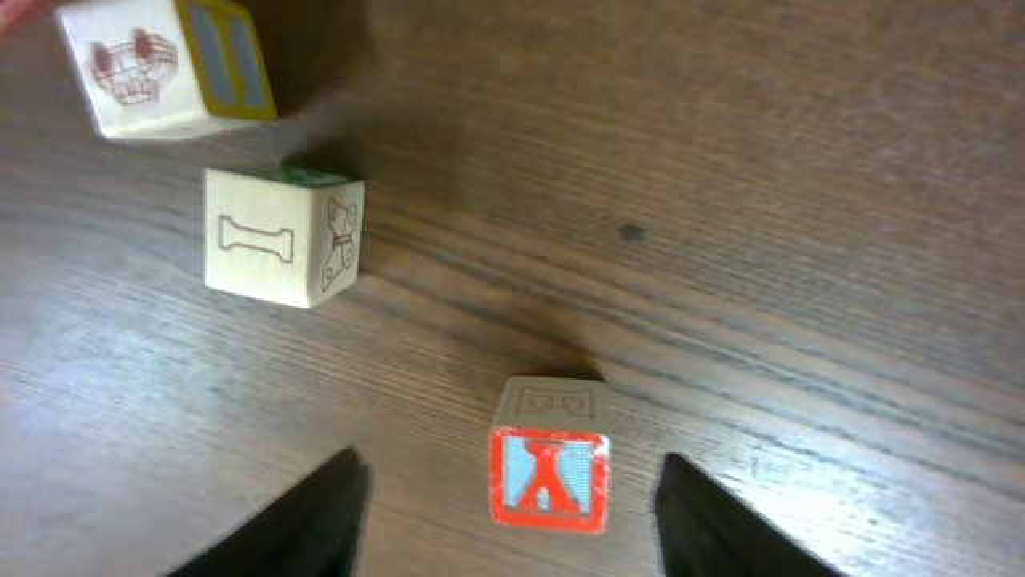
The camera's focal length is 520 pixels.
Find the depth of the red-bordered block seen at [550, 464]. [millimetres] Approximately 130 millimetres.
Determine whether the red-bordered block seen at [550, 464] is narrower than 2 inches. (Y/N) Y.
